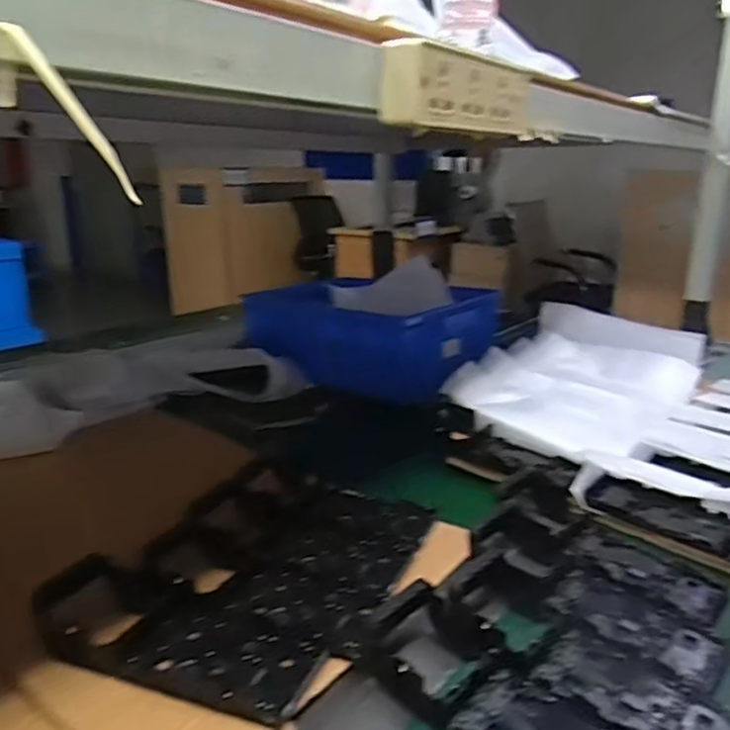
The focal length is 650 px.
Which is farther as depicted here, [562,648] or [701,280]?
[701,280]

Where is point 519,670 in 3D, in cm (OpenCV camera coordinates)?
(11.6, 22.8, 48.2)

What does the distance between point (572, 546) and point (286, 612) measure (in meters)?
0.299

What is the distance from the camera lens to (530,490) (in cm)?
74.6

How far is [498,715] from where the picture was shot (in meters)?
0.444

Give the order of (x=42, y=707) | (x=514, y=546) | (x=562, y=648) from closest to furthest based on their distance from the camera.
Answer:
(x=42, y=707), (x=562, y=648), (x=514, y=546)

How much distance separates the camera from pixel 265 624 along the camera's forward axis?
51.5 cm

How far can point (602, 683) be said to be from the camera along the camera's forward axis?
482 mm

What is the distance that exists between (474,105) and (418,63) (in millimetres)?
85

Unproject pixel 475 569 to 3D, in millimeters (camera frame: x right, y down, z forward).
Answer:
(91, 168, 531)

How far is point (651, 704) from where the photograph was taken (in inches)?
18.09

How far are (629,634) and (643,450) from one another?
0.335 metres

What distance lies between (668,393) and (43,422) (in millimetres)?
937

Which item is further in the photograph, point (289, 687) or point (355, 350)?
point (355, 350)

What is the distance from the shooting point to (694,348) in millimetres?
1027

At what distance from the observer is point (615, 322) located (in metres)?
1.110

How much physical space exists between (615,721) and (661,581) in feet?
0.631

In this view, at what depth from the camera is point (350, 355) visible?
1.103 metres

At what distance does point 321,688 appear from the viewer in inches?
18.19

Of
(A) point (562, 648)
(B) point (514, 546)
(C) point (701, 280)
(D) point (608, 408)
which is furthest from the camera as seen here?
(C) point (701, 280)

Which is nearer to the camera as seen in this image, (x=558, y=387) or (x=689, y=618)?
(x=689, y=618)

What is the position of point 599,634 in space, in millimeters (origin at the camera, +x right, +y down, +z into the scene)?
(192, 220, 528)

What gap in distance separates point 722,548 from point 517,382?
38.4cm
